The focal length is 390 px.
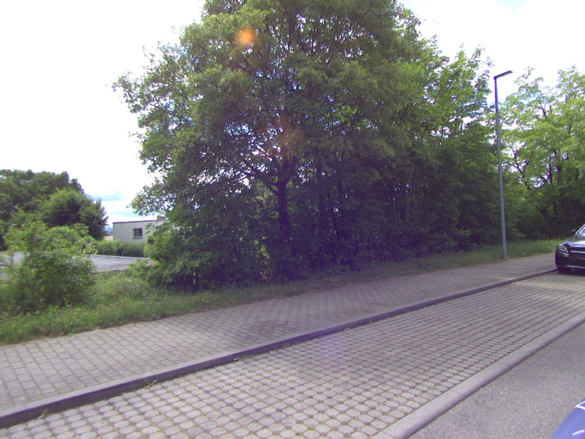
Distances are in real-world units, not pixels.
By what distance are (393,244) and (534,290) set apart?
17.3 feet

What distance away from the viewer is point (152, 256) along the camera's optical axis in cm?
773

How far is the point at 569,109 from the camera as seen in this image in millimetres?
22538

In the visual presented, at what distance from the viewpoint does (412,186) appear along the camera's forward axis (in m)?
13.8

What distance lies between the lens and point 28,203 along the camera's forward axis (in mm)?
42931

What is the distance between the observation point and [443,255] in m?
13.2

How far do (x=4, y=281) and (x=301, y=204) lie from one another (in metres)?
6.36

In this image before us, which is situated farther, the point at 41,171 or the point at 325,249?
the point at 41,171

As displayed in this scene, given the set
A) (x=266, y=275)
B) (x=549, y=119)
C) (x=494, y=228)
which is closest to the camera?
(x=266, y=275)

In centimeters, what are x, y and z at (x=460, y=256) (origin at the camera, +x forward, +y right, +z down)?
(1269, 535, 115)

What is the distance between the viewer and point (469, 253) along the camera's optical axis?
1381 centimetres

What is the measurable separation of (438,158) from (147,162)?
348 inches

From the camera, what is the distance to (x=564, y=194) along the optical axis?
77.9 ft

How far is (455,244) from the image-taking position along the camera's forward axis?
15.5 metres

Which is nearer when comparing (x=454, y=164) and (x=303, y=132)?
(x=303, y=132)

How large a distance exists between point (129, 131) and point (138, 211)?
1.72 metres

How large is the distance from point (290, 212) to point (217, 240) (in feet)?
9.37

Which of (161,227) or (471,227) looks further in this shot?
(471,227)

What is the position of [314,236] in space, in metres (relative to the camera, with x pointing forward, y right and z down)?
(10.17, 0.56, 0.42)

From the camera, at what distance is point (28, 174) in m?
47.5

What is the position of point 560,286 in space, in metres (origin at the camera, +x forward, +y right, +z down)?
(8.31, 5.54, 1.34)

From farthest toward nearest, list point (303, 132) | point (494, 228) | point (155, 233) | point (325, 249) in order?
point (494, 228), point (325, 249), point (155, 233), point (303, 132)

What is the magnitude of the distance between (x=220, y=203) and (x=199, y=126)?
59.6 inches
